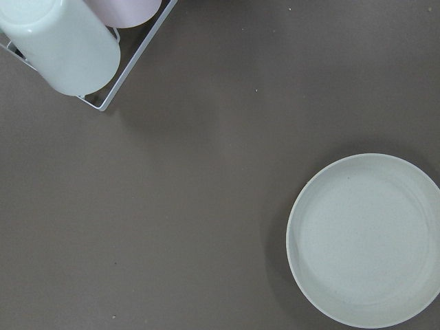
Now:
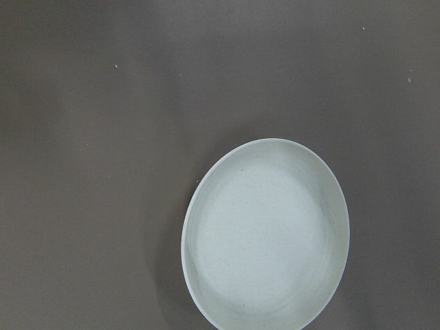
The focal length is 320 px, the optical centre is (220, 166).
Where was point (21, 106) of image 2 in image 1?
[193, 116]
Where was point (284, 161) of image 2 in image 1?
[392, 176]
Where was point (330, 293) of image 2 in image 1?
[423, 304]
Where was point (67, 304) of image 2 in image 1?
[204, 252]
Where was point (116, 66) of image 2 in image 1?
[256, 90]
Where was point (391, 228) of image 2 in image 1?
out of view
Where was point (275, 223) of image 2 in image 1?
[375, 229]
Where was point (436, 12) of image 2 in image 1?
out of view
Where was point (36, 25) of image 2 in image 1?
[208, 63]
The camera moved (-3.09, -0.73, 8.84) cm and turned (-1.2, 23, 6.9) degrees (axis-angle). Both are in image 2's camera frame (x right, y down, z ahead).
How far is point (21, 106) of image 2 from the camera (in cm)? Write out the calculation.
In image 1: (193, 116)
Lens distortion: small
Corrected for the turn = (193, 116) rotated by (1.2, -23, -6.9) degrees = (44, 115)
Shift in x = 44 - 21 = 23 px
Pixels from centre = 44 - 220 = -176 px
Depth = (focal length * move right - pixels from centre * move ahead) / shift = (320 * (-3.09) - (-176) * 8.84) / 23 = (-988.8 - (-1555.84)) / 23 = 567.04 / 23 = 24.7 cm
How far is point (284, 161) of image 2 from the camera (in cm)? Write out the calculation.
In image 1: (392, 176)
Lens distortion: small
Corrected for the turn = (392, 176) rotated by (1.2, -23, -6.9) degrees = (249, 157)
Shift in x = 249 - 284 = -35 px
Pixels from centre = 249 - 220 = 29 px
Depth = (focal length * move right - pixels from centre * move ahead) / shift = (320 * (-3.09) - 29 * 8.84) / (-35) = (-988.8 - 256.36) / (-35) = -1245.16 / (-35) = 35.6 cm
